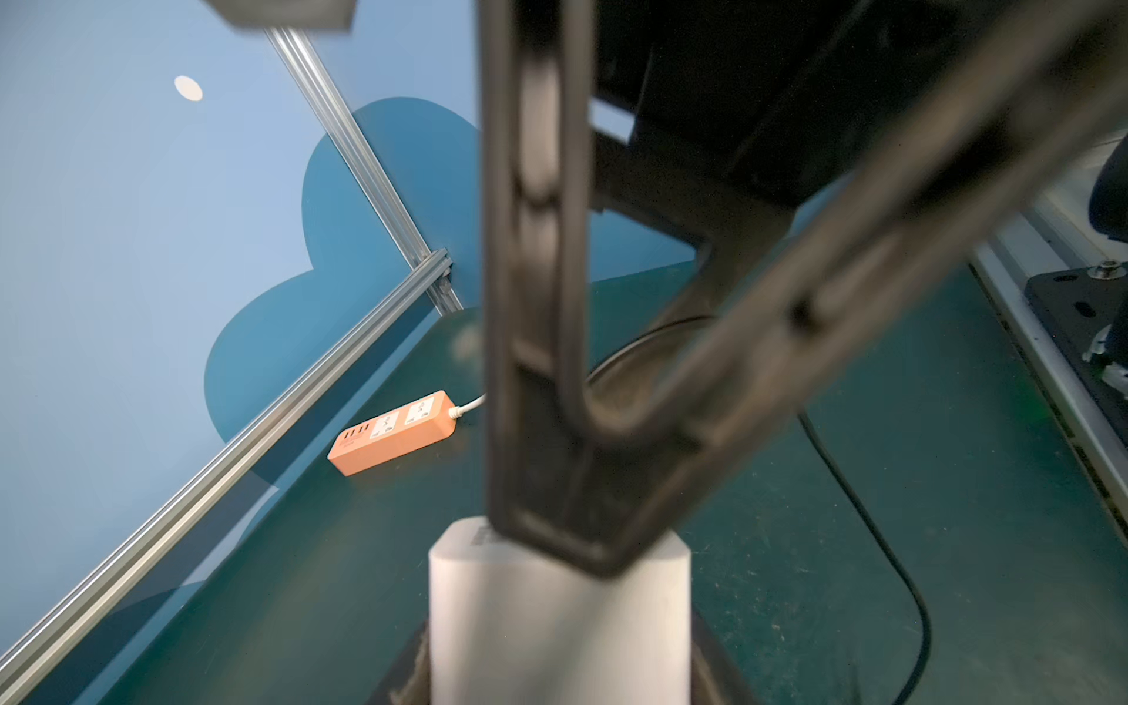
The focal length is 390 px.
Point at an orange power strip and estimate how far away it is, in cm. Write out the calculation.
Location: (393, 434)
Endpoints: (330, 460), (449, 411)
Size in the image = sqrt((449 - 330)^2 + (460 - 411)^2) = 129 px
True size: about 15.1 cm
Distance = focal length * true size / size in the image = 390 * 15.1 / 129 = 45.7 cm
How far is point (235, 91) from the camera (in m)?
0.501
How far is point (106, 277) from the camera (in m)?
0.404
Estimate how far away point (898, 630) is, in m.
0.185
